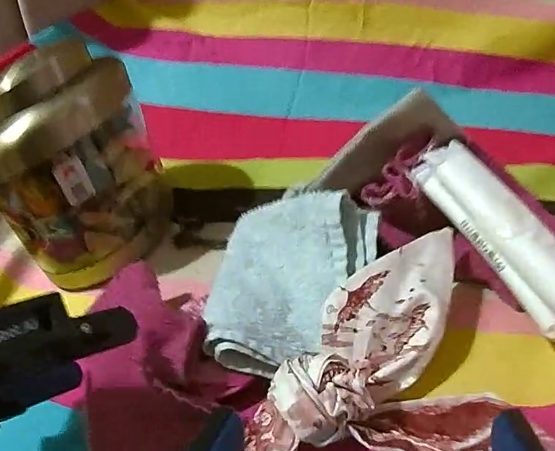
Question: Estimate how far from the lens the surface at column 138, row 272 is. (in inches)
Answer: Its depth is about 10.4in.

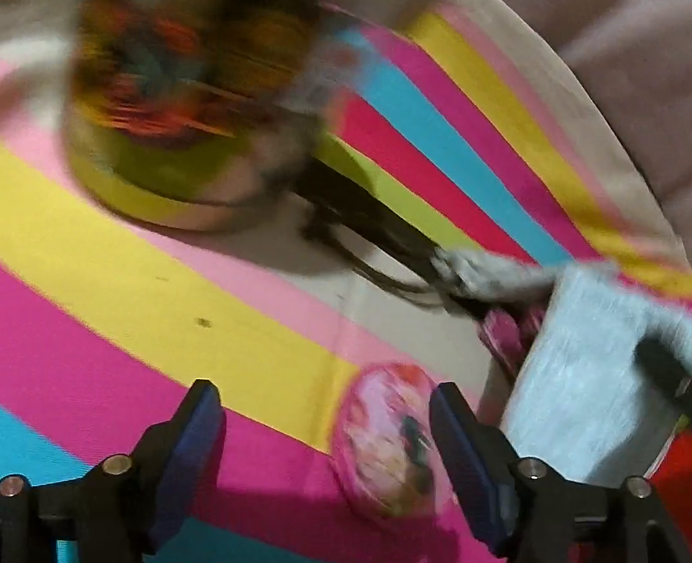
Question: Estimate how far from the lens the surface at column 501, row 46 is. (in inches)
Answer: Its depth is about 13.9in.

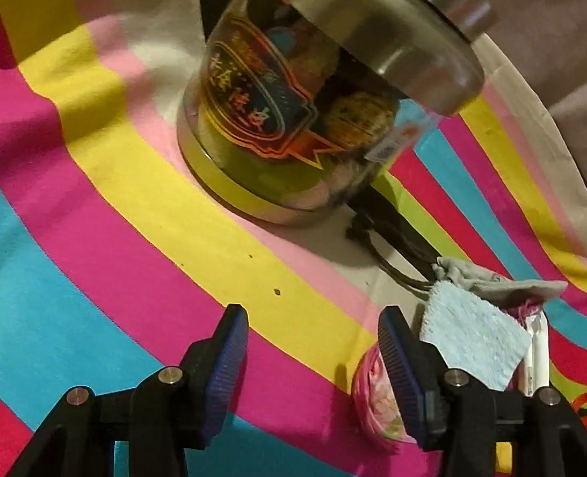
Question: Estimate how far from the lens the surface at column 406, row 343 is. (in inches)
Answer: Its depth is about 3.6in.

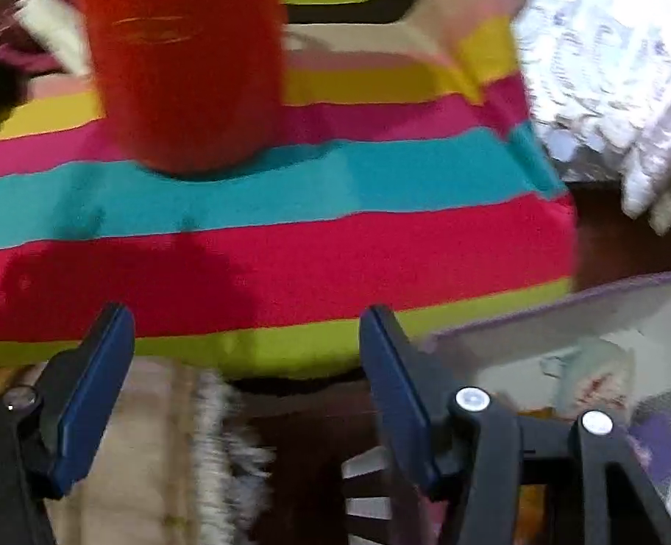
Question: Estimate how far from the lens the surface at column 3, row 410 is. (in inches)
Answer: Its depth is about 2.6in.

